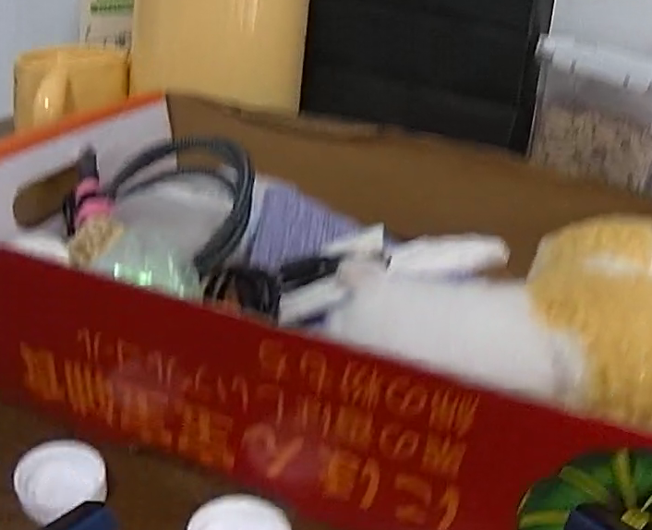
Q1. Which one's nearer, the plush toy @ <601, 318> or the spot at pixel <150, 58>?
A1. the plush toy @ <601, 318>

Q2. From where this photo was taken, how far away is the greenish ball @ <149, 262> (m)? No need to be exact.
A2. 0.24m

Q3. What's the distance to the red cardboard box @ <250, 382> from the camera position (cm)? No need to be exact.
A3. 19cm

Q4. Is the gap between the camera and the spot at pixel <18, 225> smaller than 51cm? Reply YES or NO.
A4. YES

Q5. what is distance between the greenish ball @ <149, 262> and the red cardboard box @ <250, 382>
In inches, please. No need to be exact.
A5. 3in

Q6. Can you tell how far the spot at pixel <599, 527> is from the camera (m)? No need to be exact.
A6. 0.11m

